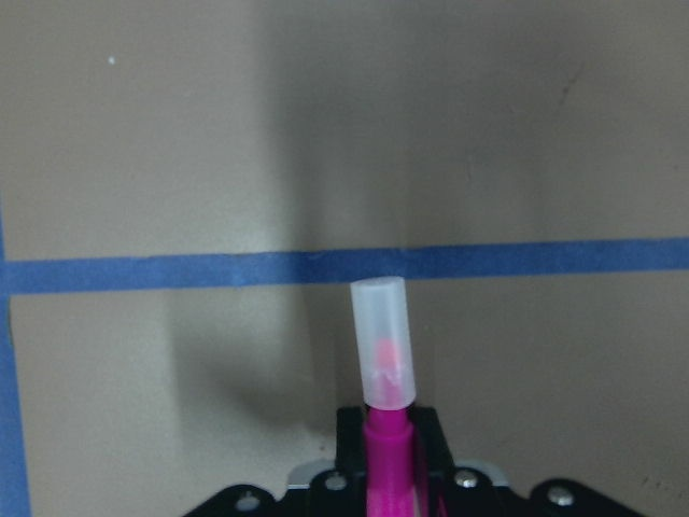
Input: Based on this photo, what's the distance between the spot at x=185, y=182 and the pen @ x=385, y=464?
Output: ~10 cm
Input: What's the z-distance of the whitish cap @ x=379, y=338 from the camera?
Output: ~14 cm
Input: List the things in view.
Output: marker with cap, black gripper, blue tape, greyish-brown surface
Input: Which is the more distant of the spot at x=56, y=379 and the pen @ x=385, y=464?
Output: the spot at x=56, y=379
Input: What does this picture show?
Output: A black gripper holds a bright pink marker with a translucent whitish cap above a greyish-brown surface marked with blue tape.
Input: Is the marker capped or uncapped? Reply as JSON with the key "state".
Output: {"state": "capped"}
